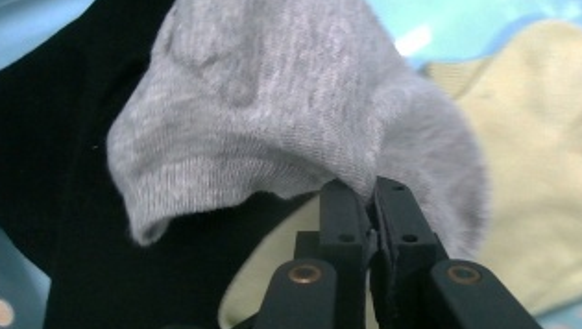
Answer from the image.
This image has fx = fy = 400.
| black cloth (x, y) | 13,148 |
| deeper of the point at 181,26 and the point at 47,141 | The point at 47,141 |
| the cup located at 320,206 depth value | Not found |
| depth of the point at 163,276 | 5.5 in |
